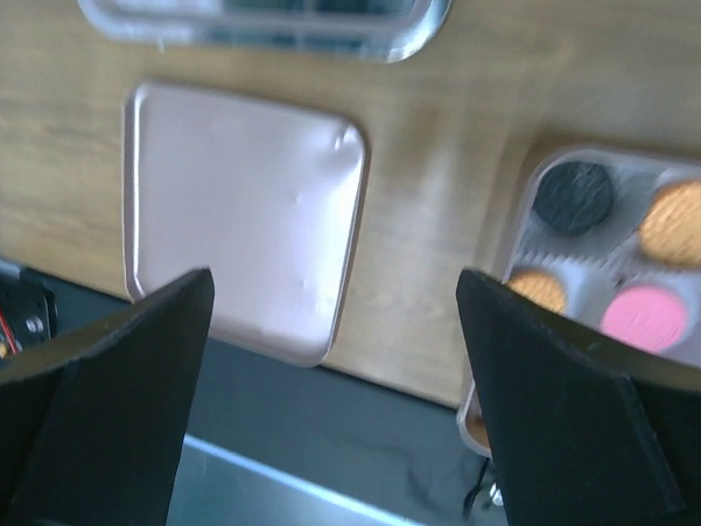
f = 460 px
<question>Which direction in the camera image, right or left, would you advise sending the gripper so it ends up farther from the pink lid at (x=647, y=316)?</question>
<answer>left</answer>
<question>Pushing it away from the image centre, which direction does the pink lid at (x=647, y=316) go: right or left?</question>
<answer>right</answer>
